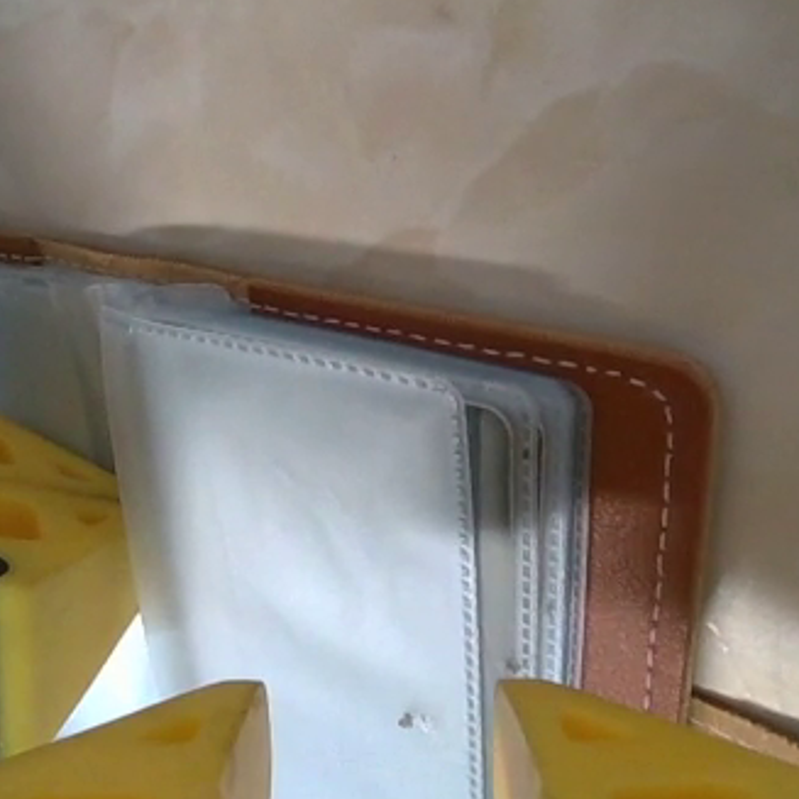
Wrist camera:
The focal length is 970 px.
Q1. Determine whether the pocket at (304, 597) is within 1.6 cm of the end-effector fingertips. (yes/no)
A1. No.

